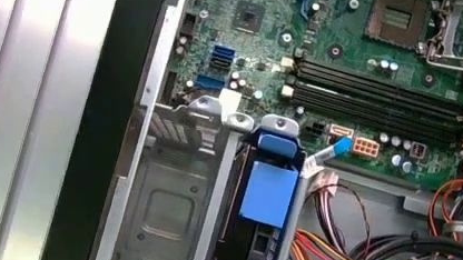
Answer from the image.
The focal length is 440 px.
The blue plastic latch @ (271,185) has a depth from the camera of 19.8 centimeters.
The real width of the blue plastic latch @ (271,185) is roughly 2.1 centimeters.
